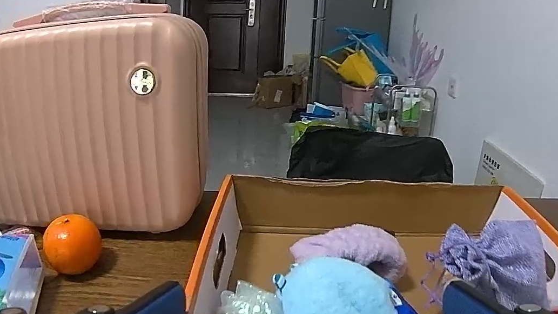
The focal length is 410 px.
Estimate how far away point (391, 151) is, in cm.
120.3
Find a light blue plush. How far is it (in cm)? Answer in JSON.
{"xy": [322, 291], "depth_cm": 27.3}
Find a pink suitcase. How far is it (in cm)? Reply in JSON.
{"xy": [81, 107], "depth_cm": 34.7}
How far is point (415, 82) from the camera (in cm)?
220.3
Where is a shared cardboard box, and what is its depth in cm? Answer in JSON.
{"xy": [259, 215], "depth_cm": 44.7}
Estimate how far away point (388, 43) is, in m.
2.83
